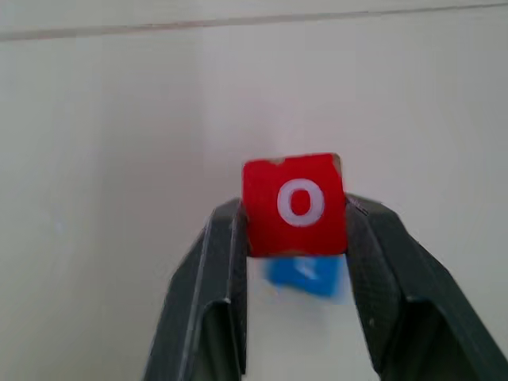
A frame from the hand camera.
Prompt: What does the red block measure across? Reply in plain English.
Response: The estimated width of the red block is 0.03 m.

Prompt: What's the z-distance of the red block from the camera? Reply in plain English.
Response: The distance between the lens and the red block is 0.10 m.

